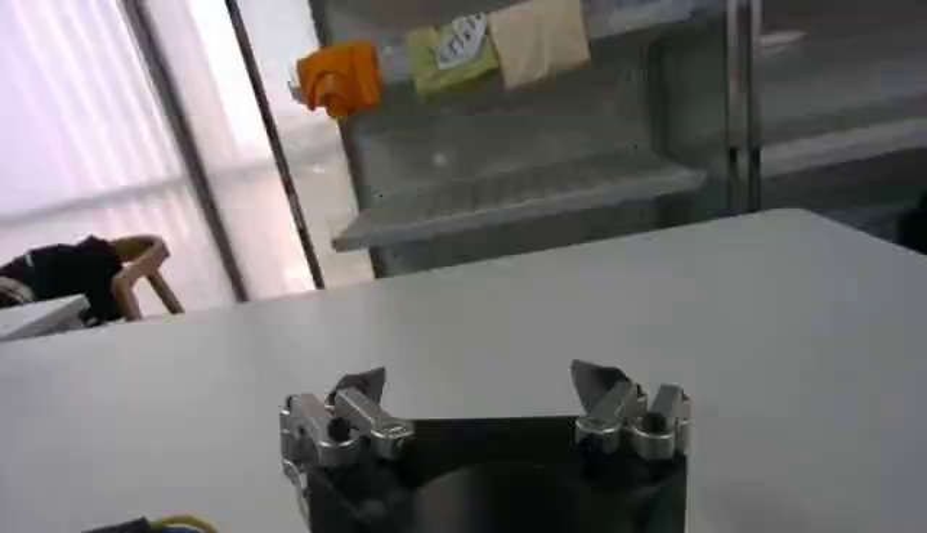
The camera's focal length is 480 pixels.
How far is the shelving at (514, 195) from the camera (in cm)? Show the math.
Real size ≈ 86.8 cm
Edges: (348, 226), (681, 166)
Size in pixels = √((681 − 348)² + (226 − 166)²) = 338 px
Distance = focal length × real size ÷ size in pixels = 480 × 86.8 ÷ 338 = 123.3 cm
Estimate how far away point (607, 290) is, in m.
0.48
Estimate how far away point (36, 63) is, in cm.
174.7
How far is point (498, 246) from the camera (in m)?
1.54
